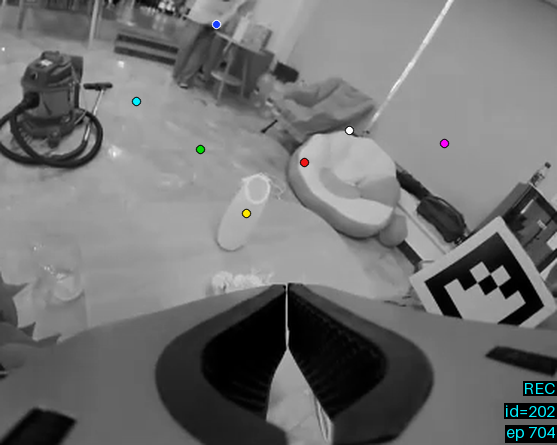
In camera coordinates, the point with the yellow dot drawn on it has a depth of 0.48 metres.
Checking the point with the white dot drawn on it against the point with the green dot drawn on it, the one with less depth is the point with the green dot drawn on it.
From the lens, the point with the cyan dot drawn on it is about 1.57 metres away.
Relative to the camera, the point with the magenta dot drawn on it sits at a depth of 1.62 metres.
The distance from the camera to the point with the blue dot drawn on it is 1.70 metres.
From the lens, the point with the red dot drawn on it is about 1.71 metres away.
